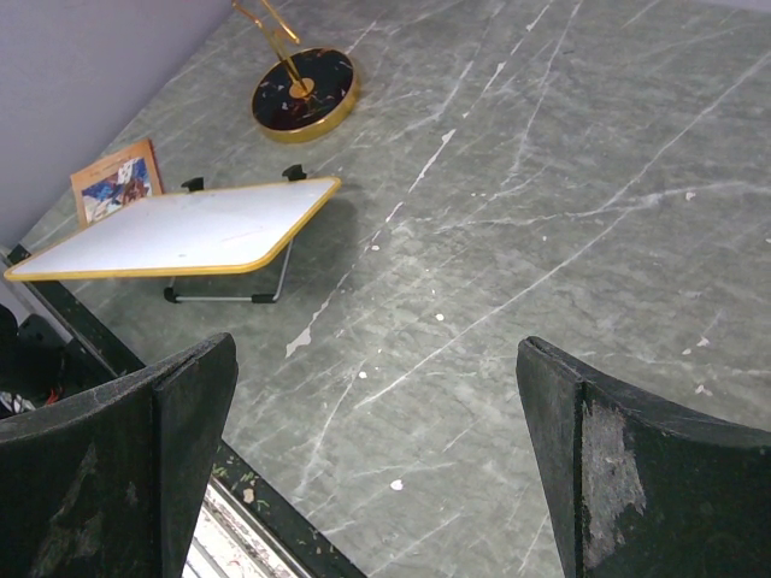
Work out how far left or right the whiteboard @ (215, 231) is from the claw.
17.2 centimeters left
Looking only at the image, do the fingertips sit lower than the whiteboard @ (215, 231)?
yes
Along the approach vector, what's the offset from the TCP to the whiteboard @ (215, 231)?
24.8 centimeters
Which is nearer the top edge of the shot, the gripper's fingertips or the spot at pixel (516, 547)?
the gripper's fingertips
